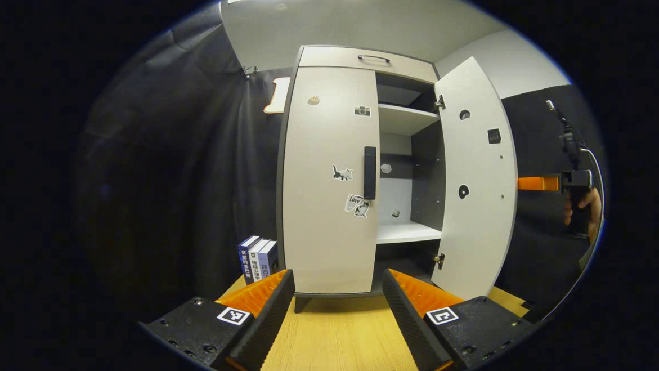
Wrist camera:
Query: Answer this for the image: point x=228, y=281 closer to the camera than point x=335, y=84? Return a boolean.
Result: false
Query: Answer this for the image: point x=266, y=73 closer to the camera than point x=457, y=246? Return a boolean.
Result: false
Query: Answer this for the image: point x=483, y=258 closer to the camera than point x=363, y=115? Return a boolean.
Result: true
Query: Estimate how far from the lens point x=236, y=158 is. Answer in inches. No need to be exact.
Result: around 34 inches
